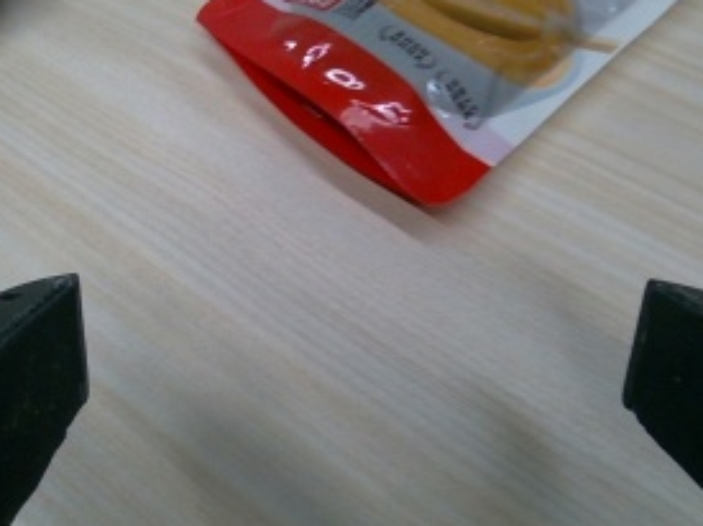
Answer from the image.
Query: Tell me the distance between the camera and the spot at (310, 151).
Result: About 144 mm
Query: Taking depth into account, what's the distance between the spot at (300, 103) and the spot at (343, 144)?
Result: About 17 mm
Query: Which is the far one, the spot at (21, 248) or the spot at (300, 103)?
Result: The spot at (300, 103)
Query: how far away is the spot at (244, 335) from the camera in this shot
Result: About 121 mm
